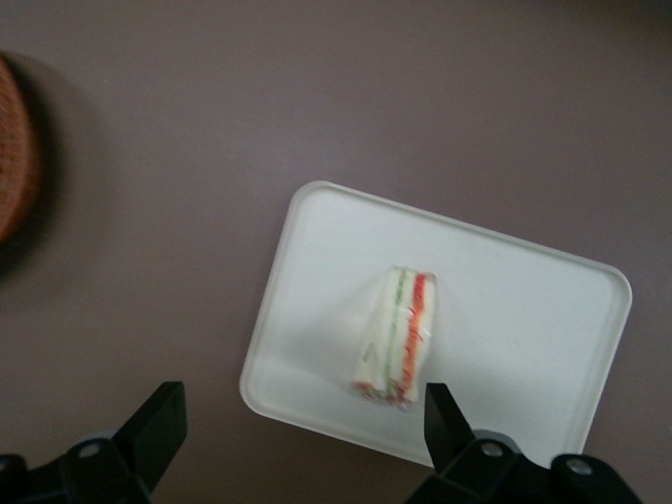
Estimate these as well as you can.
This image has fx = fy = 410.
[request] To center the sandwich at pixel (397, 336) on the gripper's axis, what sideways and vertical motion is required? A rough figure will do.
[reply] 7 cm to the right and 6 cm down.
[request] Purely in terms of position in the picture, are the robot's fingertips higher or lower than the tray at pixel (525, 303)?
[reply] Lower.
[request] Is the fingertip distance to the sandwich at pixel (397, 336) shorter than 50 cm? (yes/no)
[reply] Yes.
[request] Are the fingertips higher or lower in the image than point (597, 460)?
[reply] Higher.
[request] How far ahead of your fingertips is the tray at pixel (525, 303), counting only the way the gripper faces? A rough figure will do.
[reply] About 27 cm.
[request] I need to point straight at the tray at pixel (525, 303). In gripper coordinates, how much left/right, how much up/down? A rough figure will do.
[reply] 22 cm to the right and 4 cm down.
